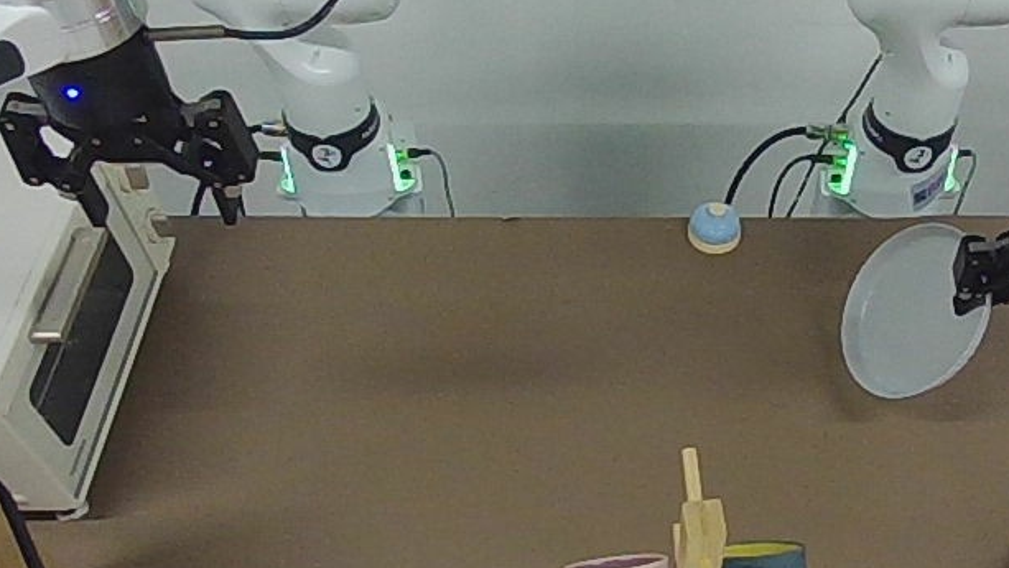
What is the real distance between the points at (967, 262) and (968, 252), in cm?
0.9
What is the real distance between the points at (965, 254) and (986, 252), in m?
0.019
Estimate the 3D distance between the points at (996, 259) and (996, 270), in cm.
2.0
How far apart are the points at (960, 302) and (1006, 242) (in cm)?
9.1
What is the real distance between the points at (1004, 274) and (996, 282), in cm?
1.2
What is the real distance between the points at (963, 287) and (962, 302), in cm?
3.8
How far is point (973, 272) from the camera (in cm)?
92.9
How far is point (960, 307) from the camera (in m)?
0.997
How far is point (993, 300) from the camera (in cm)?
98.2
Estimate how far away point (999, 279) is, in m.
0.939
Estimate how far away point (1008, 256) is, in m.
0.910
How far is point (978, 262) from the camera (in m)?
0.915
